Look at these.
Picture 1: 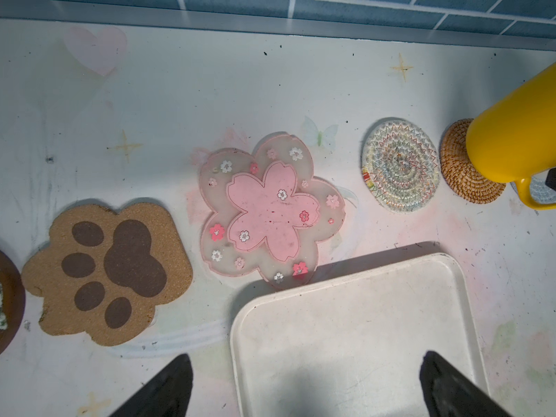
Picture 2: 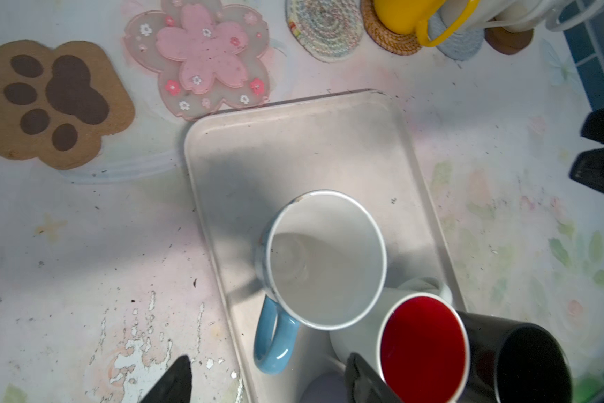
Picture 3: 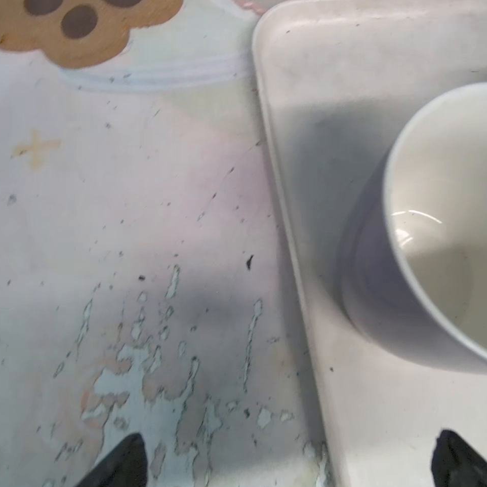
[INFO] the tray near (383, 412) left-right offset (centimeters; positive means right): 4.7
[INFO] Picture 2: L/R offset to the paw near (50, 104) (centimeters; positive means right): -19.0
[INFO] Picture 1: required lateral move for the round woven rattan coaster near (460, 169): right
